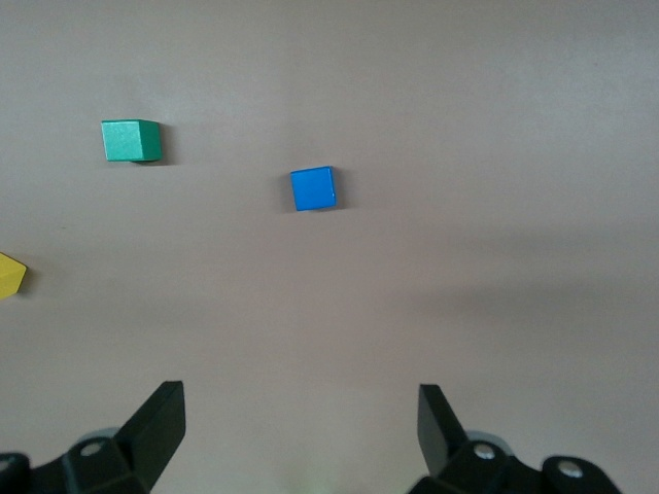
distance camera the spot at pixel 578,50 49.1 cm
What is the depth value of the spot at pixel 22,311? 60.6 cm
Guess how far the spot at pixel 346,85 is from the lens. 51.3 cm
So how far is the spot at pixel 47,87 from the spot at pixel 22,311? 33.5 cm
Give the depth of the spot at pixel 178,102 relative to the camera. 52.6 cm
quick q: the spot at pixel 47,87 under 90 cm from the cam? yes
